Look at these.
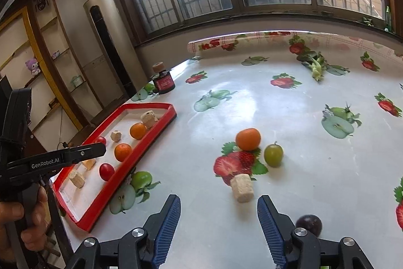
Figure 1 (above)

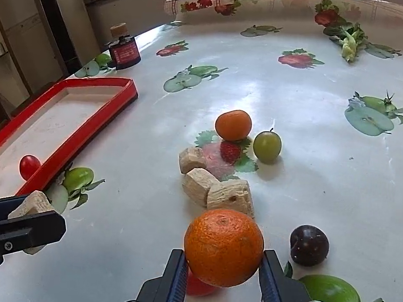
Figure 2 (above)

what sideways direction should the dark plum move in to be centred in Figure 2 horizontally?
left
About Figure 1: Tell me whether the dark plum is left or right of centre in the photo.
right
